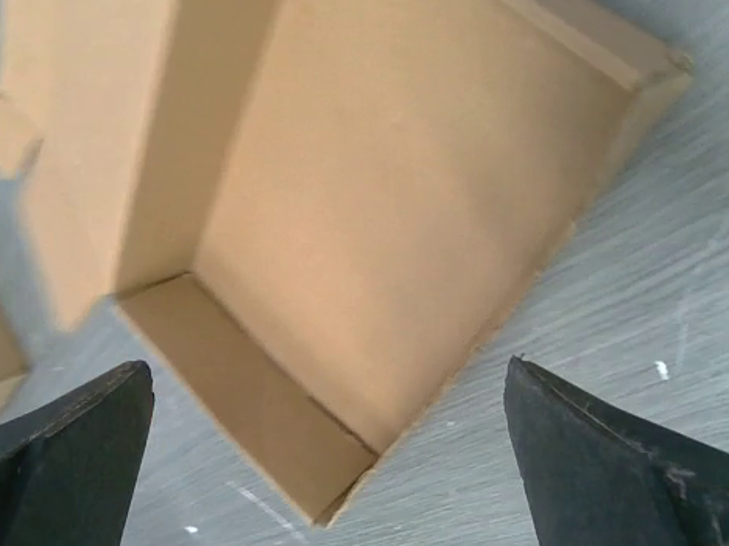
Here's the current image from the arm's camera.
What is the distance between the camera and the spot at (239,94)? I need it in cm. 33.0 centimetres
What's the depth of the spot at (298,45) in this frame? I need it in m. 0.309 metres
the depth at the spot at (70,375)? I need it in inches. 22.2 inches
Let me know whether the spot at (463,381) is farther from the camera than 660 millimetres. No
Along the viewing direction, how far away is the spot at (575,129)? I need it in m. 0.247 metres
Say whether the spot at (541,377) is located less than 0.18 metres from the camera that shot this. Yes
